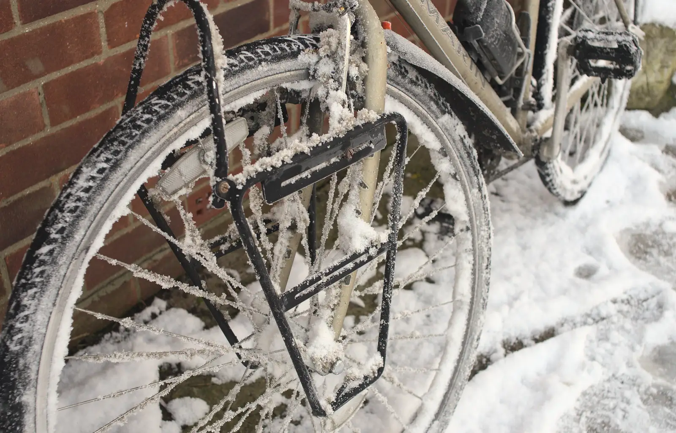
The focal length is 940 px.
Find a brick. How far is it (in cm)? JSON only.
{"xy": [101, 82], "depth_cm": 134.7}
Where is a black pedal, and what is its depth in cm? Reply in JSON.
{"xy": [607, 53], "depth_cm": 154.3}
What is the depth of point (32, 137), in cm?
129.1
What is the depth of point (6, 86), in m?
1.229
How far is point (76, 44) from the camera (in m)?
1.286
